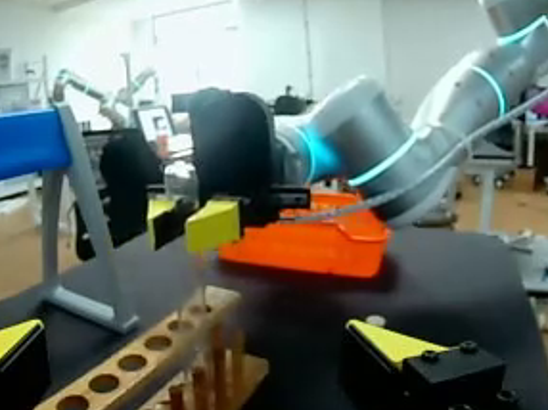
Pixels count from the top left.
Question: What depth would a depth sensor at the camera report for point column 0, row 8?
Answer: 375 cm.

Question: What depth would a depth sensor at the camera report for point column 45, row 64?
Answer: 429 cm.

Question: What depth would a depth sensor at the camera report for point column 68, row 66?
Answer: 478 cm.

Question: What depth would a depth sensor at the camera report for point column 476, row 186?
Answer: 426 cm.

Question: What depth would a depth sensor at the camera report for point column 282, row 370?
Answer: 39 cm.

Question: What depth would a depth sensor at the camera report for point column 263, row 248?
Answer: 63 cm.

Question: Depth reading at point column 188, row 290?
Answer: 56 cm.

